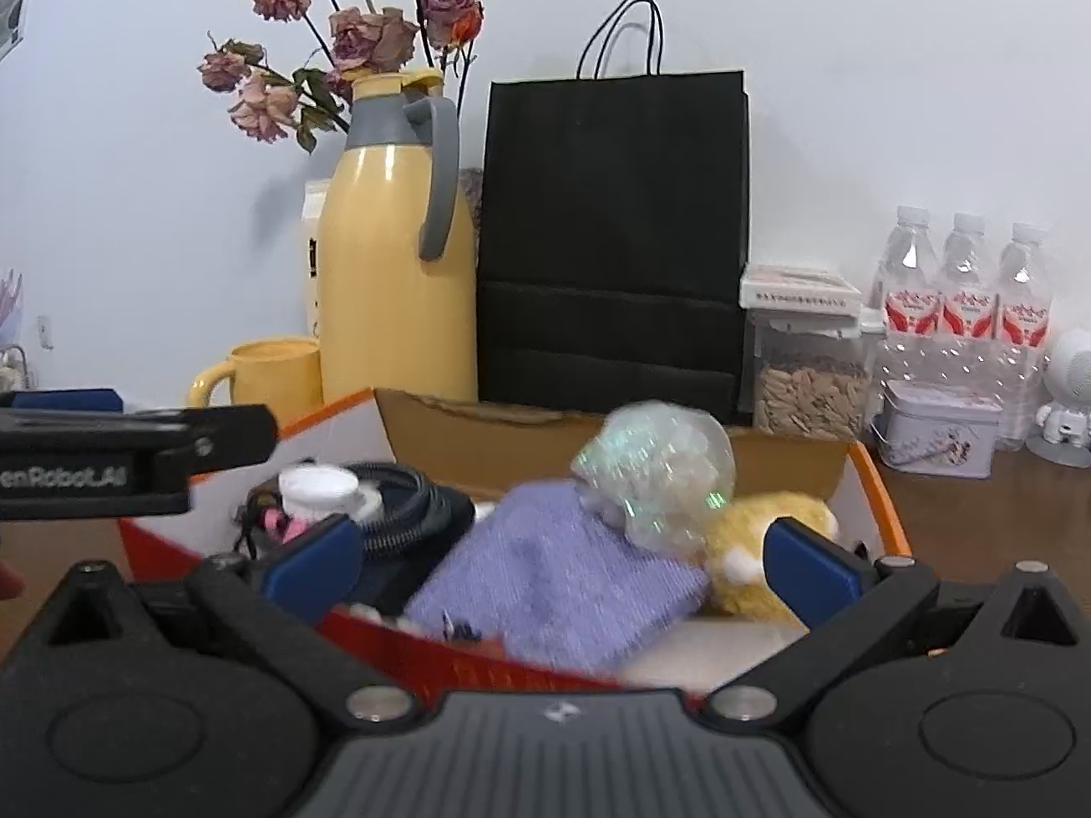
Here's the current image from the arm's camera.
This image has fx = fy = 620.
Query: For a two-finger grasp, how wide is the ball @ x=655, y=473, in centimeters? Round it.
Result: about 6 centimeters
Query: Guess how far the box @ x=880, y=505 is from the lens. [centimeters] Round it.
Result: about 26 centimeters
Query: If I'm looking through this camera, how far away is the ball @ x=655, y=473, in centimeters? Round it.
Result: about 24 centimeters
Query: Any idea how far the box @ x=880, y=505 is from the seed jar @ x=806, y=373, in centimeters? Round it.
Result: about 25 centimeters
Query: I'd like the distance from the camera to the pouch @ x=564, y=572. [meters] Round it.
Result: about 0.24 meters
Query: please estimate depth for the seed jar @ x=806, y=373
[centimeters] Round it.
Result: about 49 centimeters
